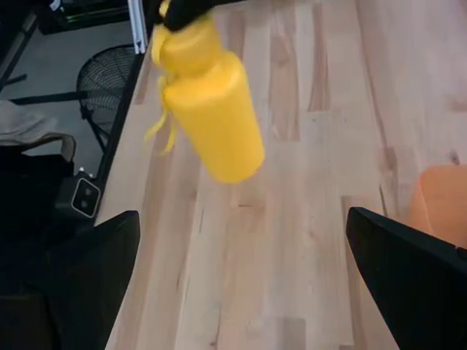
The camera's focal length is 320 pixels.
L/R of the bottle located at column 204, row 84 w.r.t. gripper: Left
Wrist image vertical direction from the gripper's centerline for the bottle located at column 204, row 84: Up
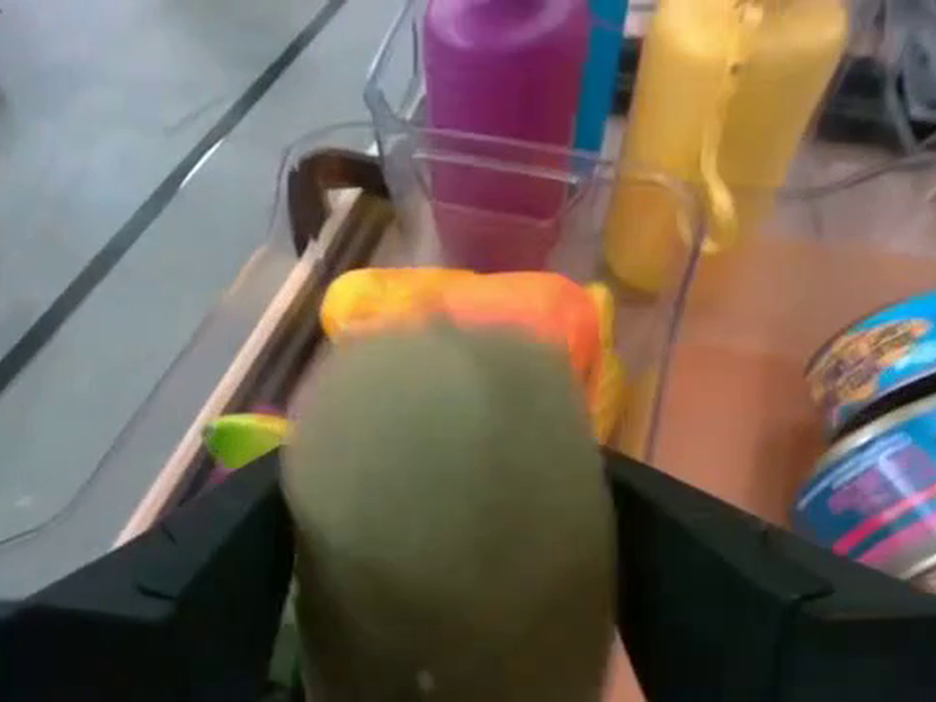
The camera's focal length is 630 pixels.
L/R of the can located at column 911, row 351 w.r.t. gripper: Right
